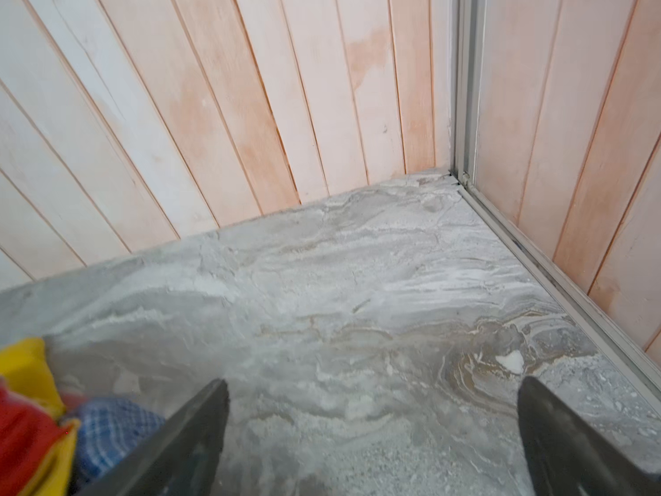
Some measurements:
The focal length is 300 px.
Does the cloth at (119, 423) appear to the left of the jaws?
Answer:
yes
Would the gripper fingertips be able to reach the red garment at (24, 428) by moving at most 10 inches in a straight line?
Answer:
yes
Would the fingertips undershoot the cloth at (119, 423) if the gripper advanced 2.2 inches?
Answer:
no
